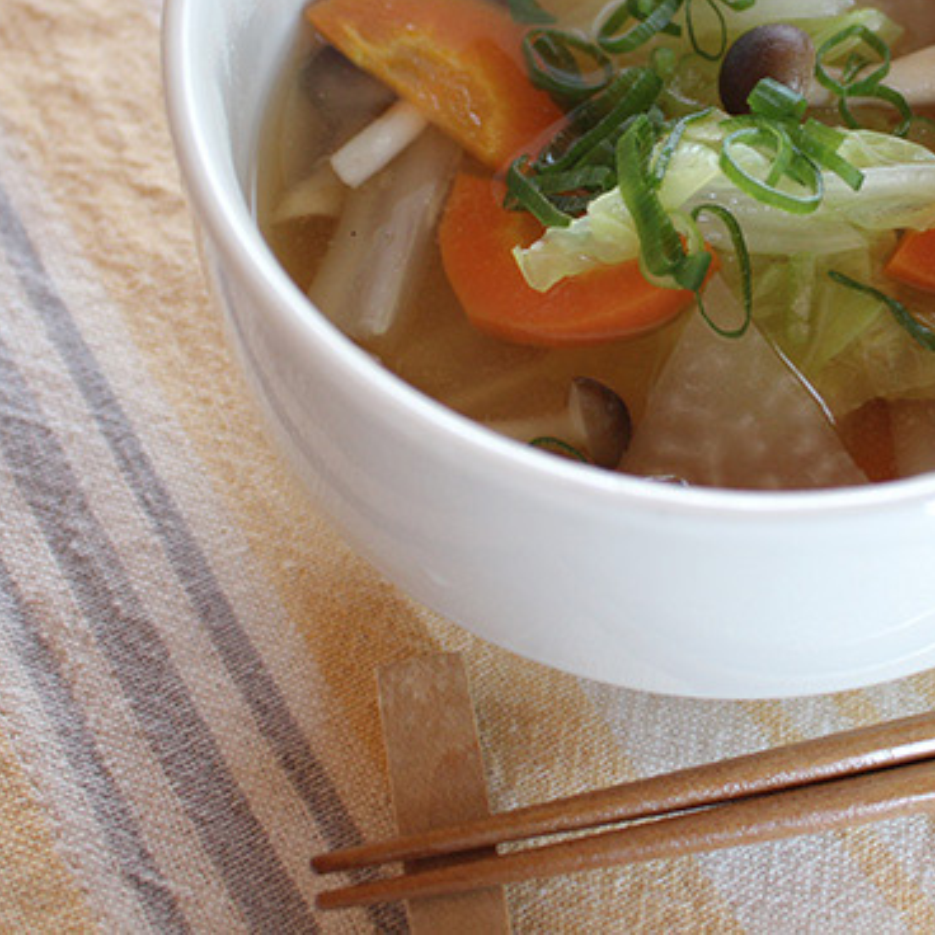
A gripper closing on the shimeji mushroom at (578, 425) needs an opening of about 0.8 centimetres.
